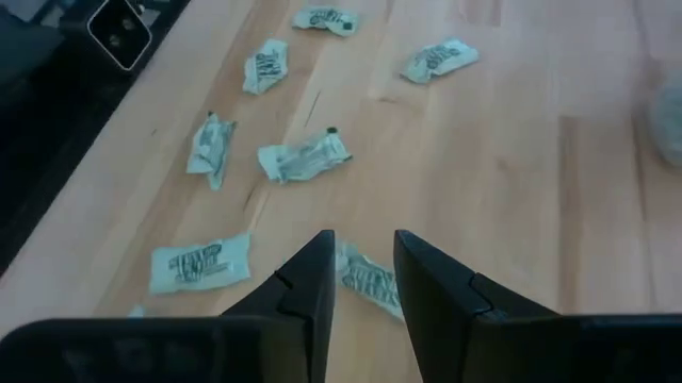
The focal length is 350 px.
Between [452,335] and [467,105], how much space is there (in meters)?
0.204

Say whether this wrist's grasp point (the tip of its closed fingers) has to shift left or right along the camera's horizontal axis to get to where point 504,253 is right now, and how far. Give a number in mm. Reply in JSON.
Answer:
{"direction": "right", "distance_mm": 82}

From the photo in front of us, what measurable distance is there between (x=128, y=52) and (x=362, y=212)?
21.8 cm

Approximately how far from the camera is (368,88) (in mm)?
253

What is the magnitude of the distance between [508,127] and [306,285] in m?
0.207

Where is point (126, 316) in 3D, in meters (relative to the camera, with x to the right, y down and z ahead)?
(-0.119, 0.072, 0.193)

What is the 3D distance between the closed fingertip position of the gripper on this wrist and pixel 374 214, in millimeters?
100

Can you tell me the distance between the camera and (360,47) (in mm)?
272

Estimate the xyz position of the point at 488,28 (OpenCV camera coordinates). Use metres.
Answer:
(0.117, -0.126, 0.271)

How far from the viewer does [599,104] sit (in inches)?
9.06

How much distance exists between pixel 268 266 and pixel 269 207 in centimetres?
3.7

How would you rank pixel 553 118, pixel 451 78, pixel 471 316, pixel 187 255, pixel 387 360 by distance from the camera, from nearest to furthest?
pixel 471 316
pixel 387 360
pixel 187 255
pixel 553 118
pixel 451 78

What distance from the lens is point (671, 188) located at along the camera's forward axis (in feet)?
0.657

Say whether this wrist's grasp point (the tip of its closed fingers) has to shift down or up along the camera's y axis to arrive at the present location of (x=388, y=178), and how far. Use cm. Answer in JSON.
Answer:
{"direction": "up", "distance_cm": 2.5}

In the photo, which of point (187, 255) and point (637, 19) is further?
point (637, 19)

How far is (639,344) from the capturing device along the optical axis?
37mm

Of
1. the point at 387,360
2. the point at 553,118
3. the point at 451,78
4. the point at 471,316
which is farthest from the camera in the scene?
the point at 451,78

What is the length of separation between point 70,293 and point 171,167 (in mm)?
94

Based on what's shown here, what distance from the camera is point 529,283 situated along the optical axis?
18.4cm

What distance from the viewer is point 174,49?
11.39 inches

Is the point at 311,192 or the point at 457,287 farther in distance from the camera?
the point at 311,192

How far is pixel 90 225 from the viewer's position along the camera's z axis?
0.728ft

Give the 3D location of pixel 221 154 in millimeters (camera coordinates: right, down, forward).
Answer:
(-79, -23, 232)

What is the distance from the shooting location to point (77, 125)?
258 millimetres

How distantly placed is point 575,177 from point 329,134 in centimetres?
15.4

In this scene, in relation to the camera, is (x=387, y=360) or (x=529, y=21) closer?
(x=387, y=360)

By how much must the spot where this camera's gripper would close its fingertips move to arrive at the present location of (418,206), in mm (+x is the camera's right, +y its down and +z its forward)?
(37, -8, 100)
